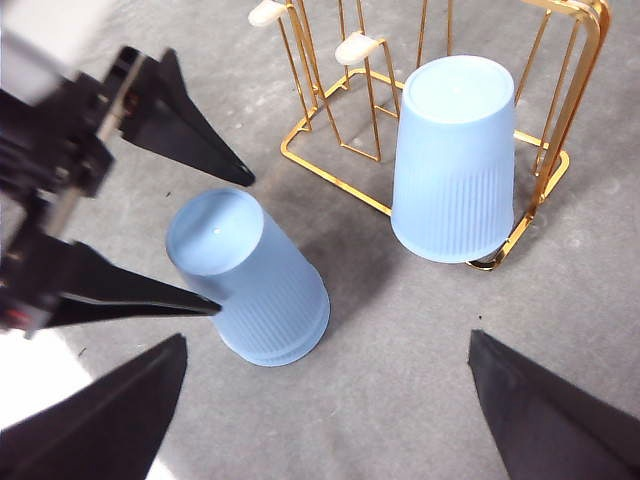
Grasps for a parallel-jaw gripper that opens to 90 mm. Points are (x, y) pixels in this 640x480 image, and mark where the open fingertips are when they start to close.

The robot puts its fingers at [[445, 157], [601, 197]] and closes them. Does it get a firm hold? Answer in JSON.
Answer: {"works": false, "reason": "finger_hits_object"}

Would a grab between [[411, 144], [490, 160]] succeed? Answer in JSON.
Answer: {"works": false, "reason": "too_narrow"}

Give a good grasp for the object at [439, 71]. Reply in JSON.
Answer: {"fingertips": [[379, 149], [534, 152]]}

